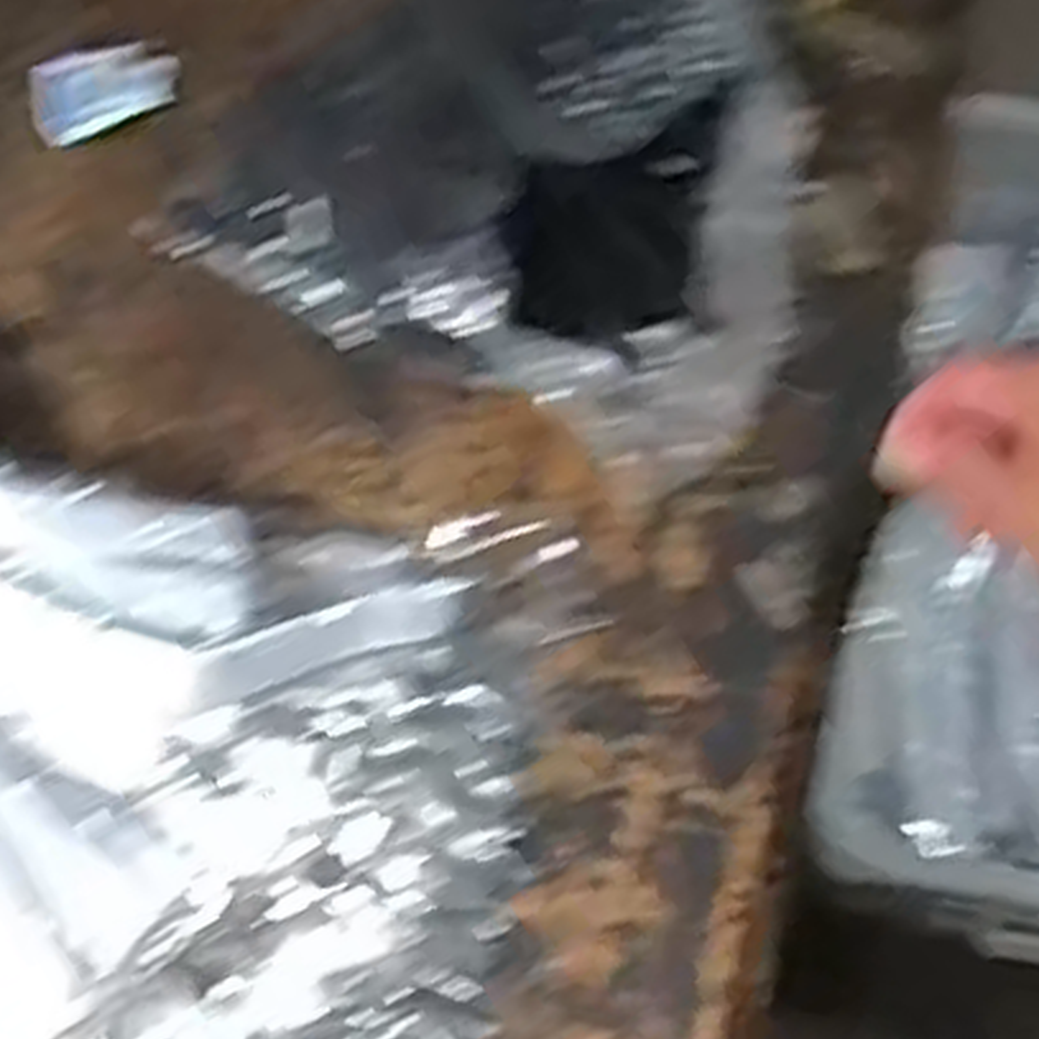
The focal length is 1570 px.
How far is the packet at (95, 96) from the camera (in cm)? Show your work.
Edge pixels: (30, 113), (179, 63)
Real span: about 7.0 cm
Span in pixels = sqrt((179 - 30)^2 + (113 - 63)^2) = 157 px
Distance = focal length * real span / span in pixels = 1570 * 7.0 / 157 = 70.0 cm
